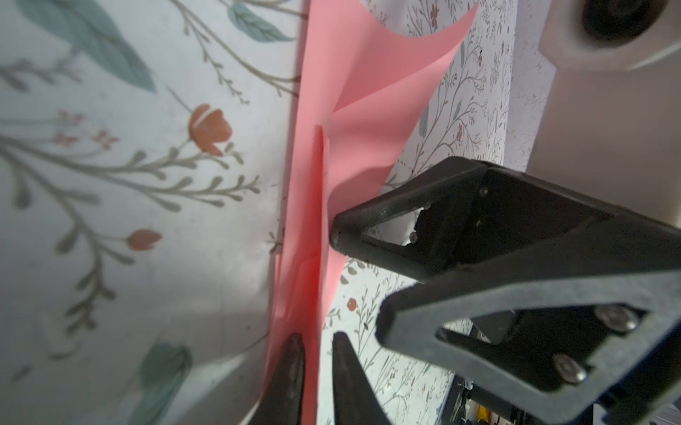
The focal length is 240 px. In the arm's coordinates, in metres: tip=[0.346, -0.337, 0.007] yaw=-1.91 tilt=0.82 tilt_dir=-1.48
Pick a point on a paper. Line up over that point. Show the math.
Paper: at (372, 71)
Spot straight below the gripper: (318, 347)
Gap right in the picture ≈ 0.036 m
Gap up in the picture ≈ 0.105 m
Picture right, in the arm's axes = (cos(yaw), sin(yaw)) = (cos(-1.91), sin(-1.91)) = (-0.333, -0.943)
Picture up, in the arm's axes = (-sin(yaw), cos(yaw)) = (0.943, -0.333)
Move = gap right · picture right + gap up · picture up = 0.036 · (-0.333, -0.943) + 0.105 · (0.943, -0.333) = (0.087, -0.069) m
Goal = tip + move = (0.346, -0.337) + (0.087, -0.069) = (0.433, -0.406) m
Length of the move = √(0.087² + (-0.069)²) = 0.111 m
Lined up to begin with (within 0.02 m)? 0.111 ≥ 0.02, so no
